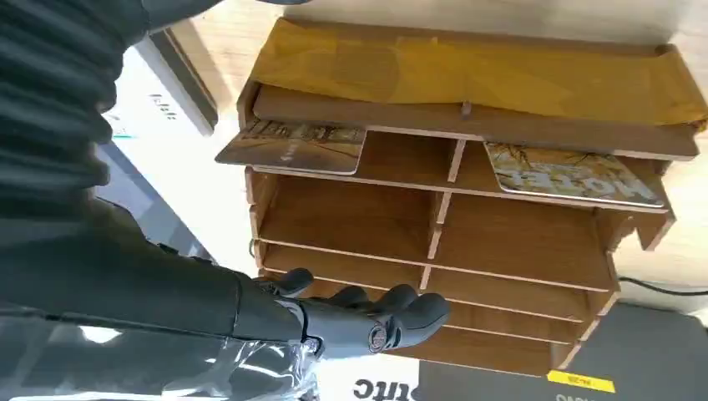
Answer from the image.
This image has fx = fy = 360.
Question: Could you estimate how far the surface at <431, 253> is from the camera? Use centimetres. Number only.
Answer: 19.8

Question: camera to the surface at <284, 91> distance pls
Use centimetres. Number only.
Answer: 16.9

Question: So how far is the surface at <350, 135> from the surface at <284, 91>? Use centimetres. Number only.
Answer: 4.2

